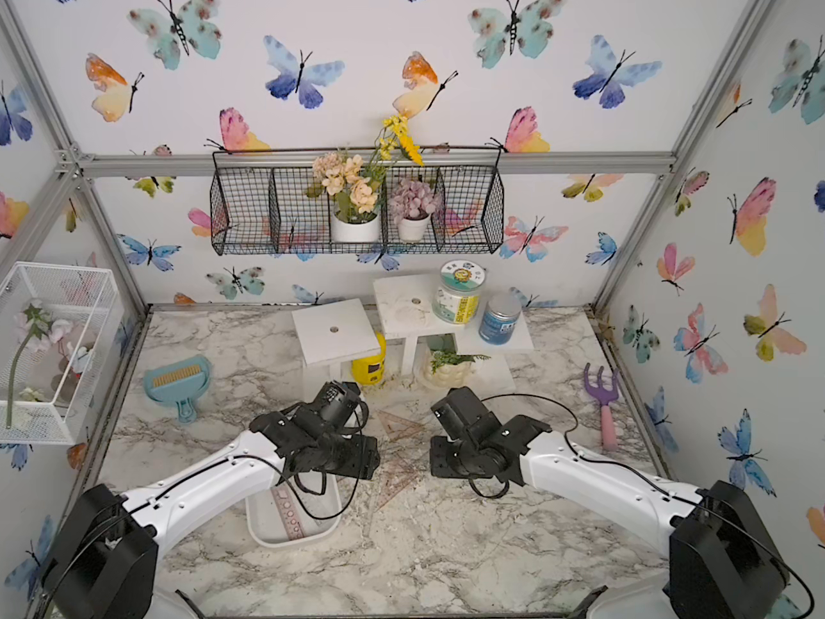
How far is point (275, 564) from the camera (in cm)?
84.2
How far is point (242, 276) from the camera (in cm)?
120.7
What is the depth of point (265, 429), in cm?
59.8
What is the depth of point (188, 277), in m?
1.219
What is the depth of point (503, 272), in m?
1.189
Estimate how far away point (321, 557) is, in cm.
85.0
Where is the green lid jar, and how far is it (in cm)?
(457, 298), 84.1 cm
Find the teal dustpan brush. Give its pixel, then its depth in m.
(170, 385), 1.073 m
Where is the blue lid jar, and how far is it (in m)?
(497, 323), 0.904 m
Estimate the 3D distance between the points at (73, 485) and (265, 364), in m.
0.463
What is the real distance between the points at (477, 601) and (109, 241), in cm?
104.1
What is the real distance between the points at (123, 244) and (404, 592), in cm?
95.3
